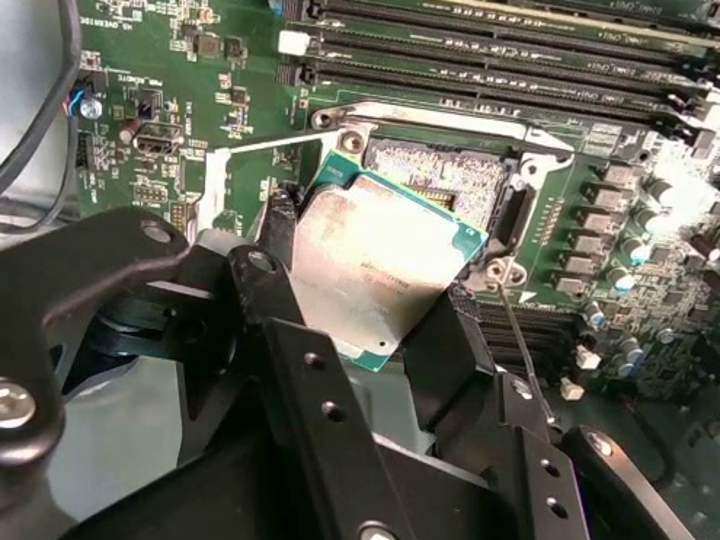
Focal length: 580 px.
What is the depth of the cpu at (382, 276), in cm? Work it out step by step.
Physical size ~ 4.1 cm
Endpoints: (294, 227), (432, 304)
Size in the image = sqrt((432 - 294)**2 + (304 - 227)**2) = 158 px
Distance from the camera = focal length * physical size / size in the image = 580 * 4.1 / 158 = 15.1 cm
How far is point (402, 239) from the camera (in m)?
0.144
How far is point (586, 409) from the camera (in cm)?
28.8
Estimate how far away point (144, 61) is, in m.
0.207
